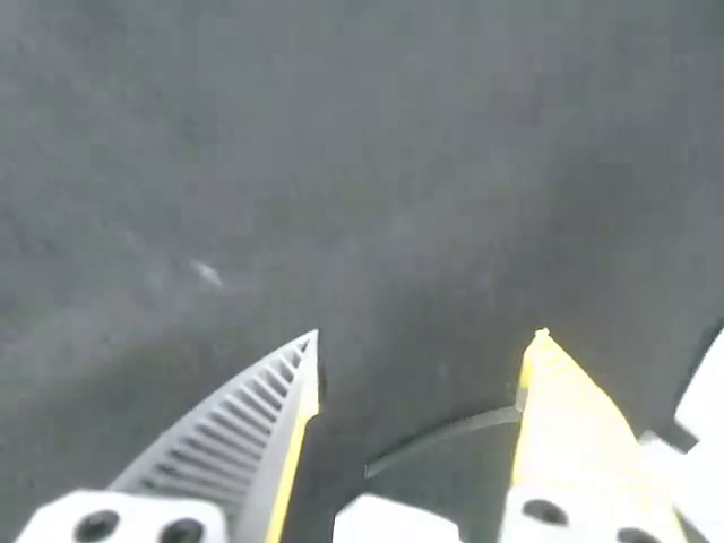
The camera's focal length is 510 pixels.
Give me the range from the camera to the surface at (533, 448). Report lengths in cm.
8.8 centimeters.
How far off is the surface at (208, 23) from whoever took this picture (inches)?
6.1 inches.
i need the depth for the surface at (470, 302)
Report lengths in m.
0.197 meters.
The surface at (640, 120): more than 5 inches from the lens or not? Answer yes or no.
Yes.
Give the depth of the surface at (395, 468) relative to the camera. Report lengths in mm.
217 millimeters.
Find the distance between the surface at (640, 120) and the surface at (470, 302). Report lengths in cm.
8.8 centimeters.
